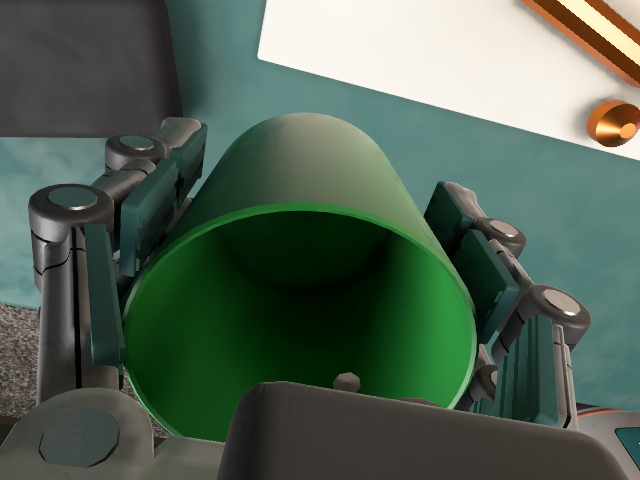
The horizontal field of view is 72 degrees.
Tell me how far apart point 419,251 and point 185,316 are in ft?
0.264

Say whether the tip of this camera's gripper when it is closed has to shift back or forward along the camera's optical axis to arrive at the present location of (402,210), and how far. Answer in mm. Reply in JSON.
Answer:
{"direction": "back", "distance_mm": 48}

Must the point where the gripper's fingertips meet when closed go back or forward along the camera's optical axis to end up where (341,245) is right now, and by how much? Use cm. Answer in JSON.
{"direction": "forward", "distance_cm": 4.1}

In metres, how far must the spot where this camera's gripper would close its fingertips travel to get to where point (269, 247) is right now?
0.045

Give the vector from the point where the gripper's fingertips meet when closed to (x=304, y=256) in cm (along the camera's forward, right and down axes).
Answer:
(4.4, -0.4, 0.9)

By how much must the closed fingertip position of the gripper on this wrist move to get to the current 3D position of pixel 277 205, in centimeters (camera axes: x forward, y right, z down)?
(-6.2, -0.5, -0.5)

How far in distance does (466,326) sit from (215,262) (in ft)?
0.343

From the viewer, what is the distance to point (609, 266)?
0.393m

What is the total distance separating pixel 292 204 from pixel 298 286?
0.383ft

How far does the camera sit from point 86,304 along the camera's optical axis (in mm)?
67

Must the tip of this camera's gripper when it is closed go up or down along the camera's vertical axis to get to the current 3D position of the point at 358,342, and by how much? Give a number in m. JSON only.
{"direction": "down", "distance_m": 0.040}

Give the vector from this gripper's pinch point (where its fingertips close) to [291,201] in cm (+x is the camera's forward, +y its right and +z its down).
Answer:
(-6.2, -0.2, -0.5)

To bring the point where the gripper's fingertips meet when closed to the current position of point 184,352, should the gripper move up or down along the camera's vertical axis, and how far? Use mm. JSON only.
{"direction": "down", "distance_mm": 37}

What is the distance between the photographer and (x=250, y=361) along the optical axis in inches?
6.20

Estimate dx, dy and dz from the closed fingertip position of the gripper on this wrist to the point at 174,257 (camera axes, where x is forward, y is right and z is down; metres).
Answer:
(-0.016, -0.041, 0.008)

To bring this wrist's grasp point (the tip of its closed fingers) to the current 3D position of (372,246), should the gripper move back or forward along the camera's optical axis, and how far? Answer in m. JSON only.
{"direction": "forward", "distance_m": 0.042}

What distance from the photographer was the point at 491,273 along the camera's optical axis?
0.112 meters

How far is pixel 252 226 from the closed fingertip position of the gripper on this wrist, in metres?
0.044

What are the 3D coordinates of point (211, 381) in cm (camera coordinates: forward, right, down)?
(14.0, -3.4, 4.5)

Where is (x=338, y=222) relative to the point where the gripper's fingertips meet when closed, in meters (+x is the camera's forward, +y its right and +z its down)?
(0.036, 0.011, -0.005)
